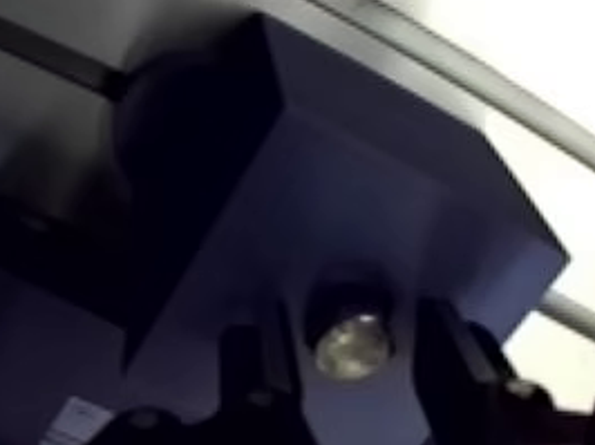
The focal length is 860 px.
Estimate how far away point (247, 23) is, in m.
0.222
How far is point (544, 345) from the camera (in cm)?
27.7
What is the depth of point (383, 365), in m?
0.190
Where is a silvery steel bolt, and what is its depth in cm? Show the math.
Location: (352, 341)
Endpoints: (316, 346), (390, 346)
Apparent size = 390 - 316 = 74 px
Actual size: about 1.6 cm
Distance = focal length * actual size / apparent size = 860 * 1.6 / 74 = 18.6 cm
